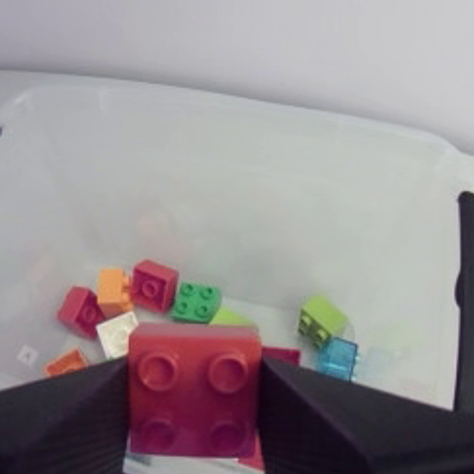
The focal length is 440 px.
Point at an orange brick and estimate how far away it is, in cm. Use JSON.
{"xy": [114, 281], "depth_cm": 34.8}
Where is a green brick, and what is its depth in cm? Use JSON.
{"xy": [197, 303], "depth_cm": 34.3}
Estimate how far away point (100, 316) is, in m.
0.35
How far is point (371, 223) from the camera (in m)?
0.25
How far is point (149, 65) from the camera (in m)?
0.55
